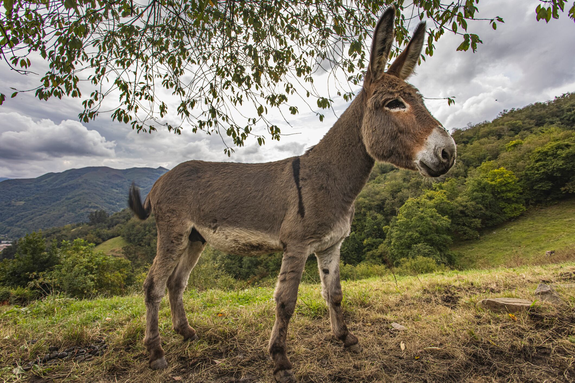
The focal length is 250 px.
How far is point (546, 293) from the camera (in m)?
3.121
